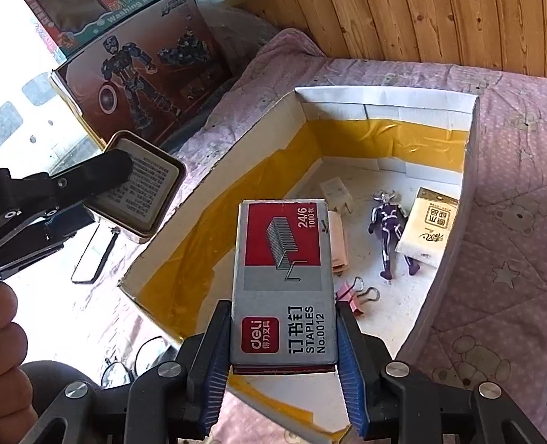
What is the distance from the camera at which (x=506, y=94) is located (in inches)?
15.59

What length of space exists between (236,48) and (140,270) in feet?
2.50

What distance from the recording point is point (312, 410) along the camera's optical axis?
0.23 meters

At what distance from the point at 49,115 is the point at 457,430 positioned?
484.1 cm

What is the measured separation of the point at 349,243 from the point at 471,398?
27.7cm

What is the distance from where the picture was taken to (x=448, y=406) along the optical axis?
6.3cm

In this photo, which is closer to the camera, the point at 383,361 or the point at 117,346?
the point at 383,361

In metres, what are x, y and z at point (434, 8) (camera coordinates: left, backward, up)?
(-0.304, -0.448, 0.412)

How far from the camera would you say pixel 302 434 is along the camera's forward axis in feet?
0.41

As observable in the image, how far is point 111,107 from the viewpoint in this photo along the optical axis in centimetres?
64.3

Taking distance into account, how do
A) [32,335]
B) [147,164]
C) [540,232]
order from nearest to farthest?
[147,164] < [540,232] < [32,335]

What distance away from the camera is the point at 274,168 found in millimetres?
377

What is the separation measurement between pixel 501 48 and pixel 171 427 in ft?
2.24

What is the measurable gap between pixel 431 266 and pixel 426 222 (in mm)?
43

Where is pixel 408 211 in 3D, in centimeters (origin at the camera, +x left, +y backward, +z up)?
(-15.0, -33.3, 1.2)

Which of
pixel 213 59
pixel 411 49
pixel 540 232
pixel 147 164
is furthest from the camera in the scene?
pixel 213 59

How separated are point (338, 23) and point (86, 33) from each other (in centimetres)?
59.0

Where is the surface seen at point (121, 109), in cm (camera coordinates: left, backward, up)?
(36.4, -66.6, 26.9)

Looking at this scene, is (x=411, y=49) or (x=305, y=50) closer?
(x=411, y=49)

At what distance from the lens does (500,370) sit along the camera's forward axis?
18.8cm

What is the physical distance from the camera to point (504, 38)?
39.3 centimetres

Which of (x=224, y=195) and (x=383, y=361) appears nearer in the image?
(x=383, y=361)

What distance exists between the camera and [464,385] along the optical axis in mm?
196
